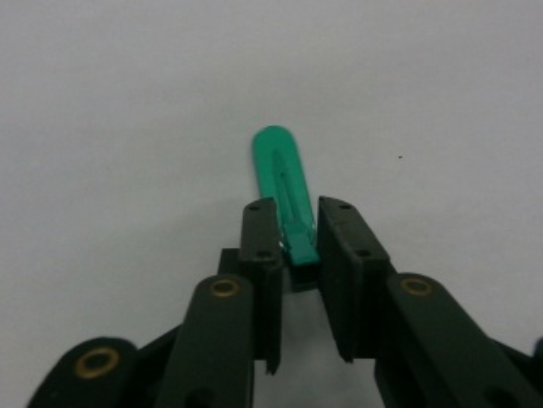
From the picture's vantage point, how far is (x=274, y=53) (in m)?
0.156

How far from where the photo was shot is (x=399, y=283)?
7.2cm

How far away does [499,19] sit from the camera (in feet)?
0.529

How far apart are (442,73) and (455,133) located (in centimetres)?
2.8

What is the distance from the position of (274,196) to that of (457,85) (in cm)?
9.1

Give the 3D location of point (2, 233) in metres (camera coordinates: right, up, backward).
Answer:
(-0.095, -0.010, -0.128)

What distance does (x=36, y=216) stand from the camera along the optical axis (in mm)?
130

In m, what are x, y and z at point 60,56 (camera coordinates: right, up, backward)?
(-0.092, 0.064, -0.157)

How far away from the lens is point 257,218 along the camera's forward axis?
0.308 ft

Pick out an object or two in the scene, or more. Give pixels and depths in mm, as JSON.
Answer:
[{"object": "green clip", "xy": [285, 182], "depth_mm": 133}]

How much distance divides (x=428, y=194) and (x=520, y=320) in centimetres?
4.8

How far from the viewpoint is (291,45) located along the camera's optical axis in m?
0.158

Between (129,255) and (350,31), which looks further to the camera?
(350,31)

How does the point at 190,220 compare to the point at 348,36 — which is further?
the point at 348,36

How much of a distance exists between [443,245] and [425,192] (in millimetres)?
20

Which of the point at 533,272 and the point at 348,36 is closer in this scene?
the point at 533,272

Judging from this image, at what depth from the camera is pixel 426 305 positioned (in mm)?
66

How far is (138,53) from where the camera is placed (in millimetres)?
157
